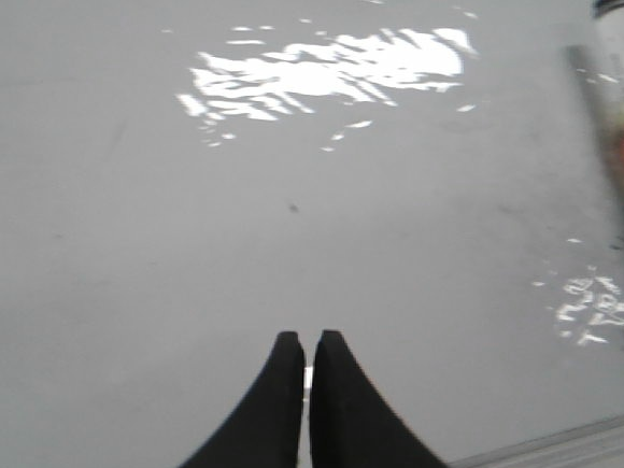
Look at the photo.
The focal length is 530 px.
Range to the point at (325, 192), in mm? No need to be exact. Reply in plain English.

Somewhere near 185 millimetres.

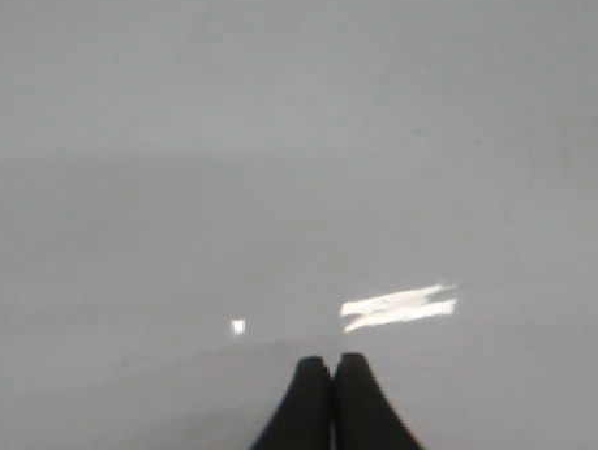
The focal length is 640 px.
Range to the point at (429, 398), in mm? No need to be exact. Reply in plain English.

Somewhere near 164 millimetres.

